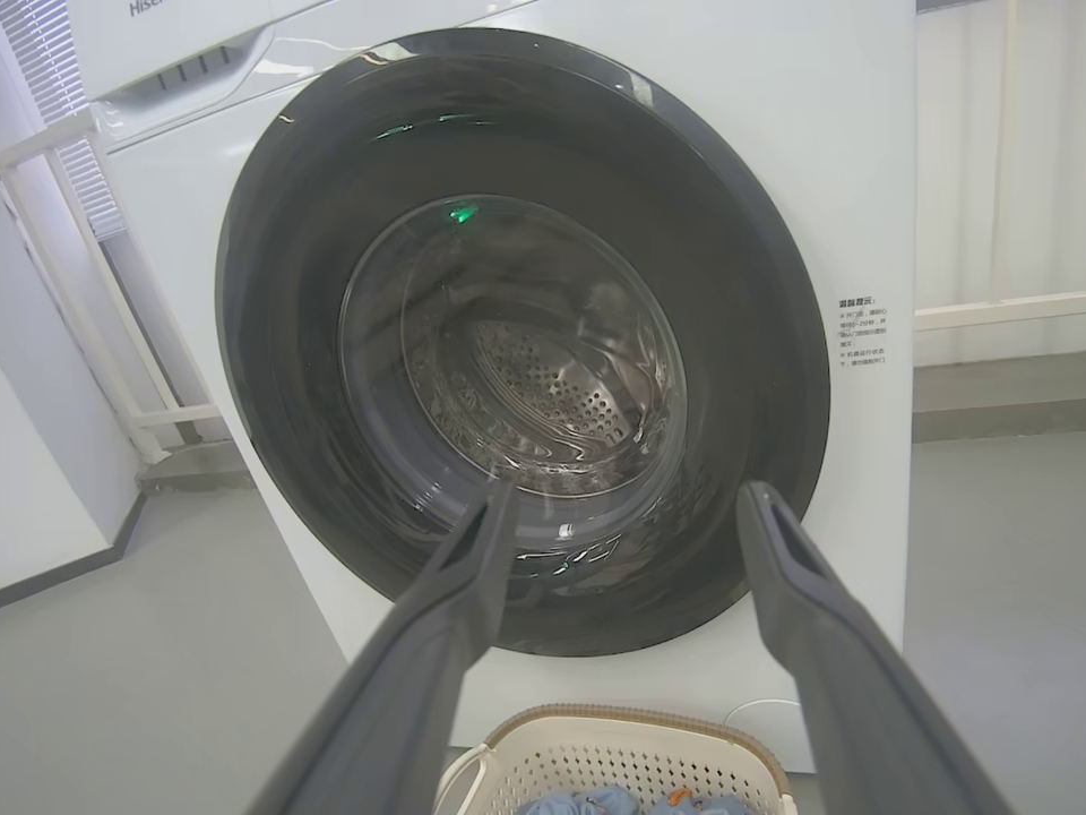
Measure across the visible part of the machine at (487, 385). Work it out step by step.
Actual size ~ 56.6 cm
Edge pixels: (207, 385), (910, 385)
Size in the image = 910 - 207 = 703 px
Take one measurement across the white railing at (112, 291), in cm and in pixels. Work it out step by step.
Actual size ~ 72.8 cm
Edge pixels: (35, 134), (176, 422)
Size in the image = sqrt((176 - 35)**2 + (422 - 134)**2) = 321 px
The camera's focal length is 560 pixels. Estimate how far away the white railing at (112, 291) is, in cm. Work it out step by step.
Depth = focal length * actual size / size in the image = 560 * 72.8 / 321 = 127.0 cm
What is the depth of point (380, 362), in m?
0.47
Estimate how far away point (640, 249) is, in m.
0.35
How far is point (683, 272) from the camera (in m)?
0.34
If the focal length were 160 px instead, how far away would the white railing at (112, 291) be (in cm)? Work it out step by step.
Depth = focal length * actual size / size in the image = 160 * 72.8 / 321 = 36.3 cm
